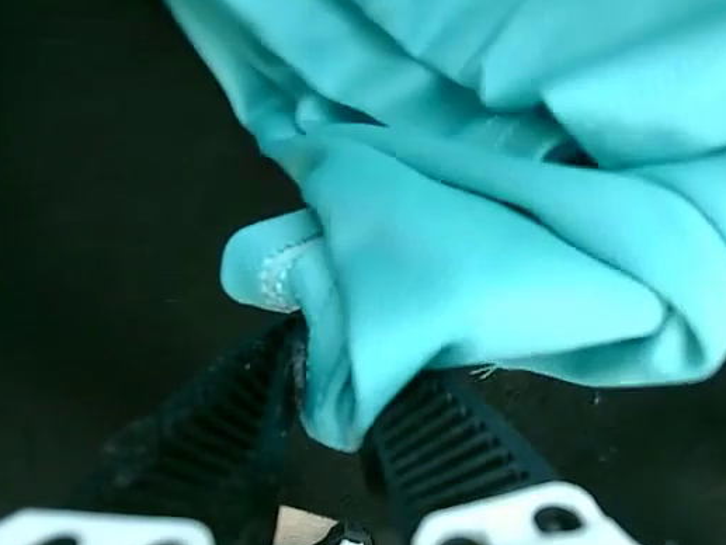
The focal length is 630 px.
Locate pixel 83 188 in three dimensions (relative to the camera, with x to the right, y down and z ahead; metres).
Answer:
(-0.100, -0.030, 0.234)

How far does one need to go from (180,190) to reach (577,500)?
18.7 cm

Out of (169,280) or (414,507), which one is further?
(169,280)

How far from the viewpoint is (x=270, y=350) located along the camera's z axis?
0.386 ft

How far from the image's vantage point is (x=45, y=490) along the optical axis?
0.274m

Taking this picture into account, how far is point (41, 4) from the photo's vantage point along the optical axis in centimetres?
21.5

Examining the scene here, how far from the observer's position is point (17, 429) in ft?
0.875

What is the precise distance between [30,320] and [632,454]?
238 millimetres

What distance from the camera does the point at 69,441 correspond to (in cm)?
26.6

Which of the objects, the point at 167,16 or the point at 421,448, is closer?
the point at 421,448

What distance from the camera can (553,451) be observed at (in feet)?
0.821

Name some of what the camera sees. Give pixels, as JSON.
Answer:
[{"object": "teal shirt", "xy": [507, 193]}]

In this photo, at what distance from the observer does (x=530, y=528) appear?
0.076 meters

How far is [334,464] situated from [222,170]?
0.396ft

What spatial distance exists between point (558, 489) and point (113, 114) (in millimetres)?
200

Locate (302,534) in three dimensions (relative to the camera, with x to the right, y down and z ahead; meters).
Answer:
(-0.024, 0.106, 0.263)

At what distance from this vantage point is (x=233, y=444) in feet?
0.313
